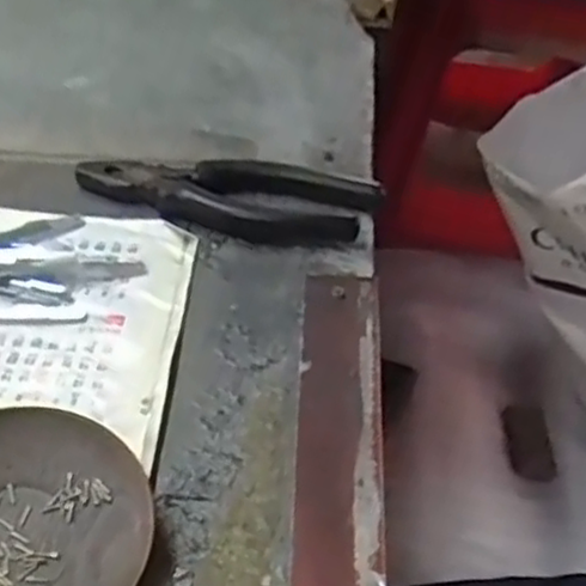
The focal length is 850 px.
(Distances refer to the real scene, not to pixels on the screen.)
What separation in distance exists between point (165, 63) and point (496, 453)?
26.40 inches

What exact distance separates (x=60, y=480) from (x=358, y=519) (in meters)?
0.127

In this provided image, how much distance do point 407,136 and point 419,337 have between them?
27.5 cm

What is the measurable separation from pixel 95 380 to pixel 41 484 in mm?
63

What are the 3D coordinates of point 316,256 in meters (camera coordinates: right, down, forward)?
(0.012, -0.018, 0.461)

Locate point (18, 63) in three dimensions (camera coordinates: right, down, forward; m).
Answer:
(-0.184, -0.151, 0.580)

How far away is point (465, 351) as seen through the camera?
115.4cm

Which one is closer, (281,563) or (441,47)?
(281,563)

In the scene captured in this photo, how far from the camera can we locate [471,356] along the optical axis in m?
1.154

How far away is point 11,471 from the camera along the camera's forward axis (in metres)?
0.348

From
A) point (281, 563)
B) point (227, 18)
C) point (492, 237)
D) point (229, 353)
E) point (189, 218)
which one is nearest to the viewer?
point (281, 563)

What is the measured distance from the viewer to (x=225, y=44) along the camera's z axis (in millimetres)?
606

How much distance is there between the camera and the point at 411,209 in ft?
4.116

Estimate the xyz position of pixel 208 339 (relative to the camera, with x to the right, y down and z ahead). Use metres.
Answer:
(-0.042, 0.023, 0.417)

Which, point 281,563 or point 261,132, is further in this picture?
point 261,132

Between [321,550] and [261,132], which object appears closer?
[321,550]

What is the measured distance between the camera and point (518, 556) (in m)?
0.962

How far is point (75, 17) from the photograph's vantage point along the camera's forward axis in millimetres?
633

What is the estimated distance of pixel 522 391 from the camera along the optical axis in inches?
45.22

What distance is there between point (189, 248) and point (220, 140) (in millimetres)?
105

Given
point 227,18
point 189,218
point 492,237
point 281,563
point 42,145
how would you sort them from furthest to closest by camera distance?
point 492,237
point 227,18
point 42,145
point 189,218
point 281,563

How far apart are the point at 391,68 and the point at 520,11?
6.03 inches

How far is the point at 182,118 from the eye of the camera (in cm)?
55.8
